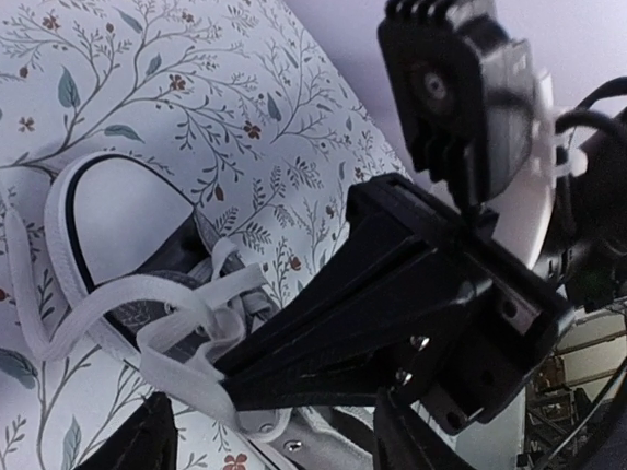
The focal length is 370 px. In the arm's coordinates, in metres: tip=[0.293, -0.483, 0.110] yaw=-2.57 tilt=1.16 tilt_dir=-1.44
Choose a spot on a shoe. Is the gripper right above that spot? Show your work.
Shoe: pixel (135, 251)
Going straight down, the gripper lands at: (240, 411)
Error right in the picture ≈ -0.023 m
Error up in the picture ≈ 0.061 m
Picture right, in the arm's axes = (cos(yaw), sin(yaw)) = (cos(-2.57), sin(-2.57)) = (-0.841, -0.541)
Picture up, in the arm's axes = (-sin(yaw), cos(yaw)) = (0.541, -0.841)
Move = error right × picture right + error up × picture up = -0.023 × (-0.841, -0.541) + 0.061 × (0.541, -0.841) = (0.052, -0.039) m
New position = tip + move = (0.293, -0.483) + (0.052, -0.039) = (0.345, -0.522) m
Length of the move = √(0.052² + (-0.039)²) = 0.065 m
Lined up (within 0.02 m)? 0.065 ≥ 0.02, so no
